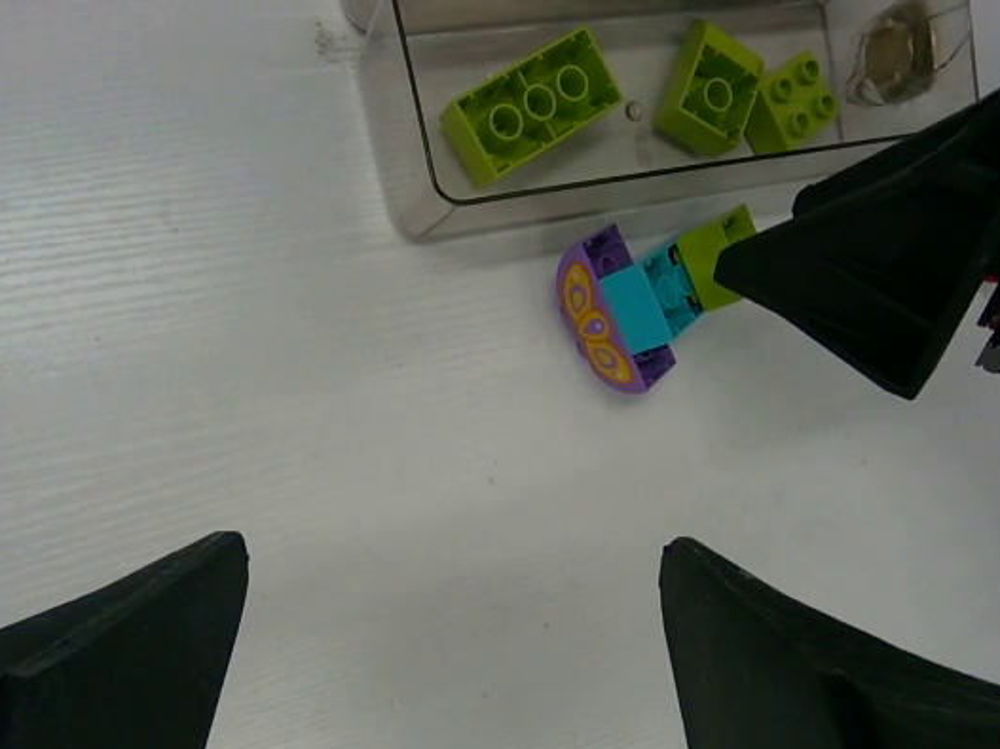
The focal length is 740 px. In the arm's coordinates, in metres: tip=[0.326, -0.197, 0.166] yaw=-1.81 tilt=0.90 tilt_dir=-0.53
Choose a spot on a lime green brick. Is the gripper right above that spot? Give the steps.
Lime green brick: pixel (539, 103)
Going straight down, the gripper lands at: (334, 499)
Error right in the picture ≈ 0.073 m
Error up in the picture ≈ 0.151 m
Picture right, in the arm's axes = (cos(yaw), sin(yaw)) = (cos(-1.81), sin(-1.81)) = (-0.237, -0.972)
Picture up, in the arm's axes = (-sin(yaw), cos(yaw)) = (0.972, -0.237)
Move = error right · picture right + error up · picture up = 0.073 · (-0.237, -0.972) + 0.151 · (0.972, -0.237) = (0.129, -0.107) m
Goal = tip + move = (0.326, -0.197) + (0.129, -0.107) = (0.455, -0.304) m
Distance to move = √(0.129² + (-0.107)²) = 0.168 m
Lined up (within 0.02 m)? 0.168 ≥ 0.02, so no
